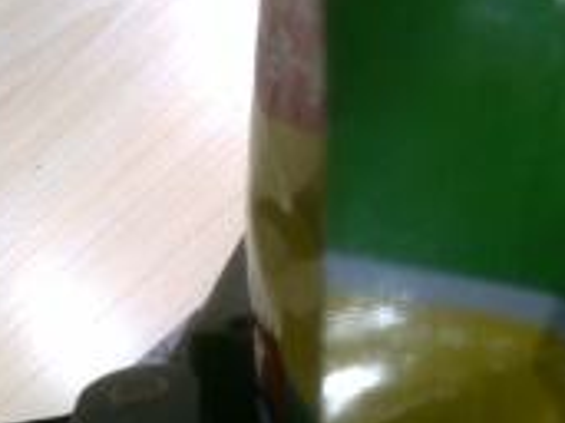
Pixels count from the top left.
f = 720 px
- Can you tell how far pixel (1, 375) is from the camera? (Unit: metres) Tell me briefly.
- Pixel (1, 375) lies at roughly 0.324 metres from the camera.
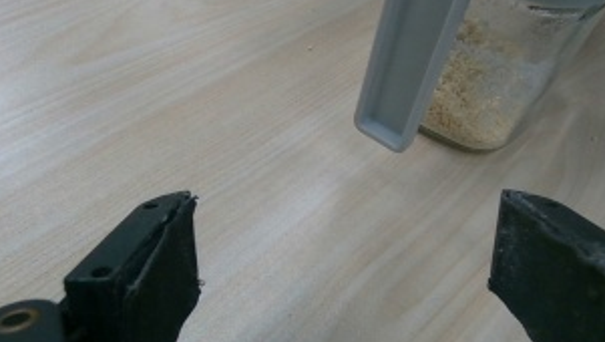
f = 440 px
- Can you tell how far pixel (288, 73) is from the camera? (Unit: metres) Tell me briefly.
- Pixel (288, 73) lies at roughly 0.211 metres from the camera.
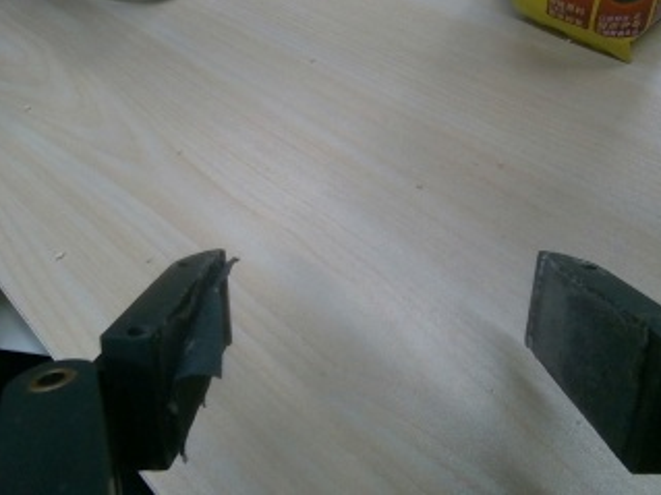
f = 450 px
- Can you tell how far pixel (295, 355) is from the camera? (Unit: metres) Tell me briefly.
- Pixel (295, 355) lies at roughly 0.125 metres from the camera.
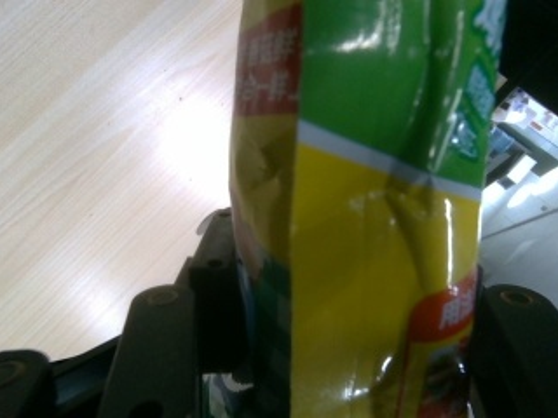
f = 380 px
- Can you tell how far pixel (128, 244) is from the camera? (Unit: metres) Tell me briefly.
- Pixel (128, 244) lies at roughly 0.288 metres from the camera.
